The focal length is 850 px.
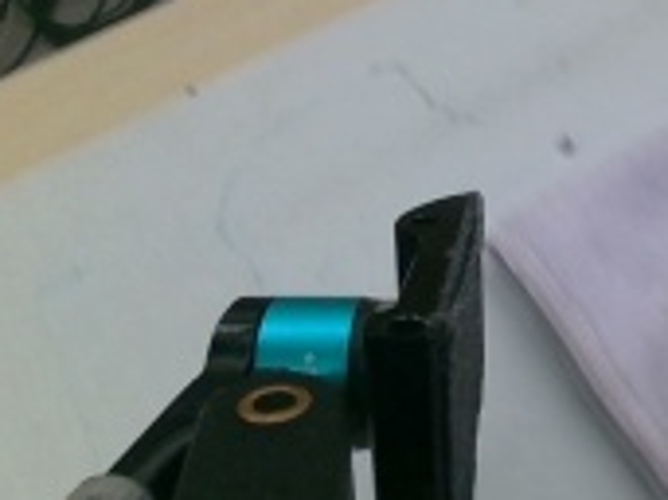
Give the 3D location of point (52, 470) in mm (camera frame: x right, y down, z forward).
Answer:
(-64, 52, 221)

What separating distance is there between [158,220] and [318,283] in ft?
0.181

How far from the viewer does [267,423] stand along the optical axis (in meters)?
0.070

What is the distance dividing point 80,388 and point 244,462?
0.176 meters

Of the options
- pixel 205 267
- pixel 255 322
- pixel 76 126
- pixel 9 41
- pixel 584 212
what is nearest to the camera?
pixel 255 322

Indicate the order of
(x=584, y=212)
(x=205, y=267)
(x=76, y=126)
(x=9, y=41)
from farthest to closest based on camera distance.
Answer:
(x=9, y=41), (x=76, y=126), (x=205, y=267), (x=584, y=212)

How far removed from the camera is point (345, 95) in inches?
10.53

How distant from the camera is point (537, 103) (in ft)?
0.803

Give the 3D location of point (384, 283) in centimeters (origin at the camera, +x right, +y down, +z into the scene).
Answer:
(1.4, 0.9, 22.5)

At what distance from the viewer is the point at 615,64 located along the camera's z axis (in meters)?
0.245

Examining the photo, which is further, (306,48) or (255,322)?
(306,48)

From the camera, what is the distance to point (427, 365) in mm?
76

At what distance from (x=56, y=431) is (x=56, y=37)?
49.39 inches

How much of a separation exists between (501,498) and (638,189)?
0.296 ft

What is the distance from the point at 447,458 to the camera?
78 mm

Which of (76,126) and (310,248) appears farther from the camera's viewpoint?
(76,126)

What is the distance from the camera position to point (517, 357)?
0.202 meters

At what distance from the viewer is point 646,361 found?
19.1cm

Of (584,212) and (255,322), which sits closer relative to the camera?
(255,322)

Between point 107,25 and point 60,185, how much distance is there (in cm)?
116.7

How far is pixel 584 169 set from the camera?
0.227m

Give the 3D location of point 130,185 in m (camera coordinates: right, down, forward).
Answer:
(-0.057, -0.019, 0.269)

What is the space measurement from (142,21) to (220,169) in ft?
0.303
